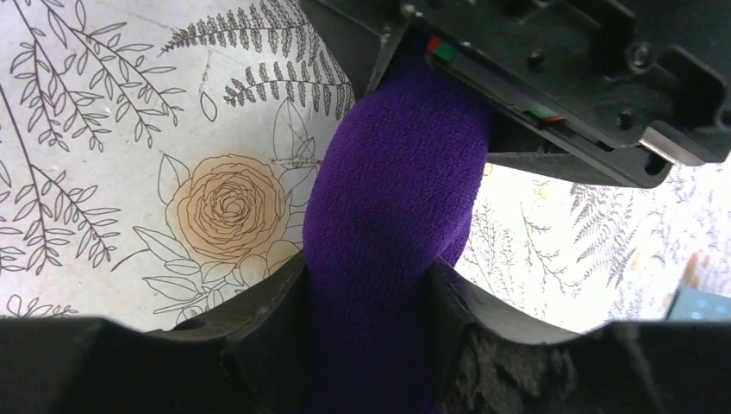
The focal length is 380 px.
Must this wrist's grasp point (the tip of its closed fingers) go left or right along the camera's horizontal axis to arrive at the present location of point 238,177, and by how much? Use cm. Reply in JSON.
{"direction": "left", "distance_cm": 4.5}

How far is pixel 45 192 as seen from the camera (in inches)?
4.07

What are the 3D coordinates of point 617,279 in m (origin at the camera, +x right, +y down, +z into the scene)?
(0.220, 0.060, 0.327)

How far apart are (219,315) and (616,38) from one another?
92mm

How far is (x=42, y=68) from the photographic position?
0.323 feet

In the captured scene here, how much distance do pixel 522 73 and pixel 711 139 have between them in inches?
1.51

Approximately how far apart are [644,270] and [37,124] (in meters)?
0.446

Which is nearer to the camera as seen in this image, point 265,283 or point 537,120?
point 537,120

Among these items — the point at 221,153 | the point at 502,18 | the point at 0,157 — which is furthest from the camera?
the point at 221,153

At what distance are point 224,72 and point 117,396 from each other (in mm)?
109

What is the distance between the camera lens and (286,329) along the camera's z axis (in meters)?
0.096

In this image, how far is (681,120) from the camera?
68 mm

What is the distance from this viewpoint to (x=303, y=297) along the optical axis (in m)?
0.119

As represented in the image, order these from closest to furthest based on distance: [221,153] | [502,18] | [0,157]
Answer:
[502,18]
[0,157]
[221,153]

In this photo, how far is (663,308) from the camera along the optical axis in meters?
0.408

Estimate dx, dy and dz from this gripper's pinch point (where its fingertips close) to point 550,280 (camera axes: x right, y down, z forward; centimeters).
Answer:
(12.9, 3.2, 11.4)

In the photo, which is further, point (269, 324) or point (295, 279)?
point (295, 279)

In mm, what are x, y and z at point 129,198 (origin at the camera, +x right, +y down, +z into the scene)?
(-74, -4, 115)

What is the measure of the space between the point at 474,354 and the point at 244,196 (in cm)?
9.7

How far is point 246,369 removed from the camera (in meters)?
0.066

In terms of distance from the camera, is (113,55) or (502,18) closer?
(502,18)

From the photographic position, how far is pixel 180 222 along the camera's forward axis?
124mm

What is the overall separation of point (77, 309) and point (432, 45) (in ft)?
0.411

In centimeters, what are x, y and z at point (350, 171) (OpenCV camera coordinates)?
(-0.5, -1.1, 10.5)

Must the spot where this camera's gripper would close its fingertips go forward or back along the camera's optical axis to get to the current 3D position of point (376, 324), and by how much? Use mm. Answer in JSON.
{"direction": "back", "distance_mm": 41}

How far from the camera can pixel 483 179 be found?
0.668 feet

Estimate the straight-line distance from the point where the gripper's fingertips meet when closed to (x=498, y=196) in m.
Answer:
0.102
